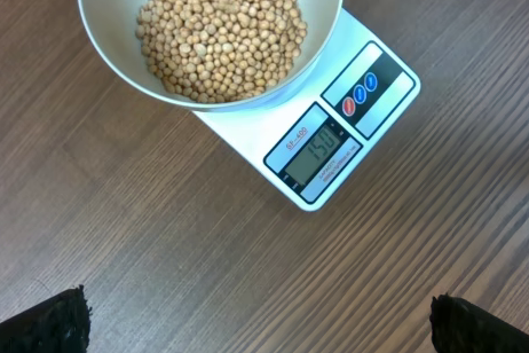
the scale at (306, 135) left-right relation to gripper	Right
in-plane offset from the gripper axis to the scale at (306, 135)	Right 3 centimetres, down 3 centimetres
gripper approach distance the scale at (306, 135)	22 centimetres
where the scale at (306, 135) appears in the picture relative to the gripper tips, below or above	Above
